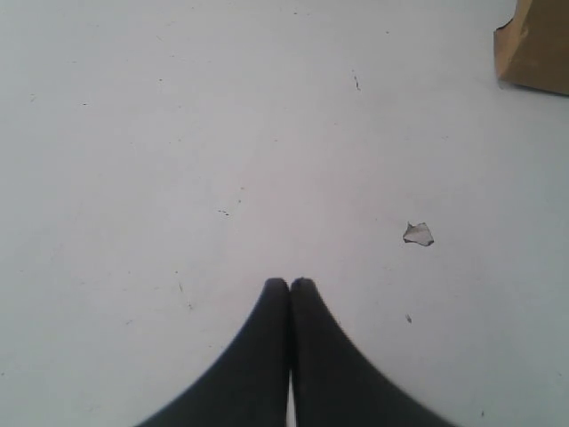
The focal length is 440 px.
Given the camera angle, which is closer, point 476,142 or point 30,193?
point 30,193

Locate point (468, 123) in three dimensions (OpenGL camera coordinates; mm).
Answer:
(175, 67, -417)

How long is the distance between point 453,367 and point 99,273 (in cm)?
22.1

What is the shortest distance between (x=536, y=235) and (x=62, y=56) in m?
0.51

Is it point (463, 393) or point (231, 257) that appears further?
point (231, 257)

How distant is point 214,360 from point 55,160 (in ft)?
0.77

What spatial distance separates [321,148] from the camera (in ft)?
1.27

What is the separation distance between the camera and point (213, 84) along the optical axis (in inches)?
18.48

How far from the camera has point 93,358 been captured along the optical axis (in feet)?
0.80

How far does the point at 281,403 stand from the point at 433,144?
1.182ft

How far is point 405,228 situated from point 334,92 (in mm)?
196

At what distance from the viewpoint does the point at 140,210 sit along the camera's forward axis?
328 mm

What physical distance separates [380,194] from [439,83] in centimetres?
19.7

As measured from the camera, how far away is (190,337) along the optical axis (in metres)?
0.25

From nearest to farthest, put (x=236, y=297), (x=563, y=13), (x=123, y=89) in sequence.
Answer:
(x=236, y=297) < (x=563, y=13) < (x=123, y=89)

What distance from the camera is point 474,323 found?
10.24 inches

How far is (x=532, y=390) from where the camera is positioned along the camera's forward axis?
23.1 centimetres

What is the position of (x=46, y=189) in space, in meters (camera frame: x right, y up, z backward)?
(-0.184, 0.003, -0.345)

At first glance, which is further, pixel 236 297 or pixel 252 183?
pixel 252 183

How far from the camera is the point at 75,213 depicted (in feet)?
1.07

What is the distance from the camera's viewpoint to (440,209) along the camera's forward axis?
13.06 inches

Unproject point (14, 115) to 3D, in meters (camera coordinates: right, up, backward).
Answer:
(-0.255, 0.075, -0.421)

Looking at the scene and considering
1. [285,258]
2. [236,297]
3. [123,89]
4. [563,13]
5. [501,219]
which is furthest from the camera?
[123,89]
